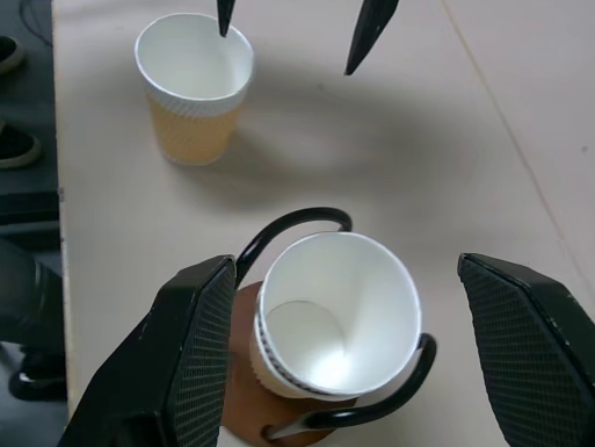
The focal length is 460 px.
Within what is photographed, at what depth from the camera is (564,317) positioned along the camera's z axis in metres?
0.07

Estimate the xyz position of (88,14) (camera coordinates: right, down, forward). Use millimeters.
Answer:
(-177, -177, 385)

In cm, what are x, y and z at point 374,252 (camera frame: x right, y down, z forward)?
(3.7, 1.4, 22.5)

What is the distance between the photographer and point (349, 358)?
0.908 feet

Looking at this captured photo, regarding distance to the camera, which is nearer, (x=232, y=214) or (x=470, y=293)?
(x=470, y=293)

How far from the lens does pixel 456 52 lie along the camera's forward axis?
0.48 m

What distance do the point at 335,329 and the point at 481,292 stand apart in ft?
0.70

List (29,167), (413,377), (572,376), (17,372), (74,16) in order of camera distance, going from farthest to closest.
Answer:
(29,167)
(17,372)
(74,16)
(413,377)
(572,376)

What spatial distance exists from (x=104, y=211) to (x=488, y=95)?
0.38m

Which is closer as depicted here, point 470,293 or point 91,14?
point 470,293

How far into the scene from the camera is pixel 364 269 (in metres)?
0.24

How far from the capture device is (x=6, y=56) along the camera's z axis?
1.13m

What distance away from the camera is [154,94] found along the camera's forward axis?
0.888 ft

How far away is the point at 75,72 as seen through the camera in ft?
1.17

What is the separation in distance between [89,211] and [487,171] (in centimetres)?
33.4

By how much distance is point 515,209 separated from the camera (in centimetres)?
40.4

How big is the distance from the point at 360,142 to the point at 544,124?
0.708ft

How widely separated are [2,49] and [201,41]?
1090mm

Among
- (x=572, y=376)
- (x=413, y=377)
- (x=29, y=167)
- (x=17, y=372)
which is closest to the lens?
(x=572, y=376)

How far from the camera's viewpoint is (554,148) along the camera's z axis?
1.492ft

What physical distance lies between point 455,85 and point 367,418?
37.3 centimetres

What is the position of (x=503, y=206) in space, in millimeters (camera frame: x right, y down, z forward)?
(182, -15, 402)

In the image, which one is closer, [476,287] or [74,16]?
[476,287]
